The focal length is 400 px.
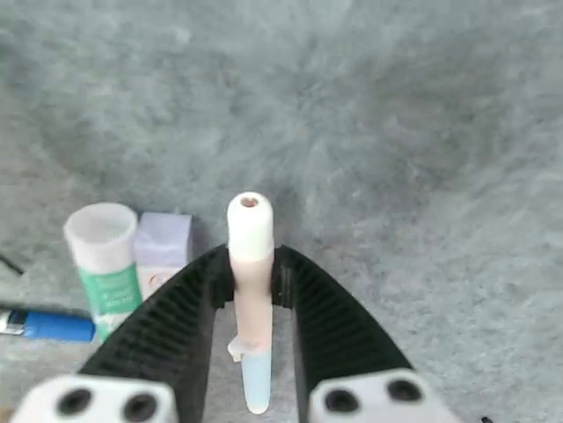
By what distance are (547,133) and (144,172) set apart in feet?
0.354

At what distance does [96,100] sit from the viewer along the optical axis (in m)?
0.099

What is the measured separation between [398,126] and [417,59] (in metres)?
0.017

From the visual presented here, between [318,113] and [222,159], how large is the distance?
0.029 metres

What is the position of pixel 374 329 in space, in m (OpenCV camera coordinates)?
(0.023, 0.029, 0.094)

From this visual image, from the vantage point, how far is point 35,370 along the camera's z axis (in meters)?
0.197

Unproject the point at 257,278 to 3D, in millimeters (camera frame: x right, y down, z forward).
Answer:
(-6, 22, 120)

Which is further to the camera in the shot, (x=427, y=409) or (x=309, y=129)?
(x=309, y=129)

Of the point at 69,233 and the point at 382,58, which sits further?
the point at 69,233

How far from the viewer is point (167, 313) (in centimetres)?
9.9

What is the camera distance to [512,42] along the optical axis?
0.088 m

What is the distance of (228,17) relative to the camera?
0.085 meters

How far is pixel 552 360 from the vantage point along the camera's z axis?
183 millimetres

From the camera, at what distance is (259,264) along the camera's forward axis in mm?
117

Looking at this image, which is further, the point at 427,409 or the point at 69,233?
the point at 69,233

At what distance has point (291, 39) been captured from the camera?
88 mm

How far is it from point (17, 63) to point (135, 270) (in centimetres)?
6.3

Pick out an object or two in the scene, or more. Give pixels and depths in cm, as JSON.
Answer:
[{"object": "pale pen", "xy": [250, 221], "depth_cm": 10.7}]
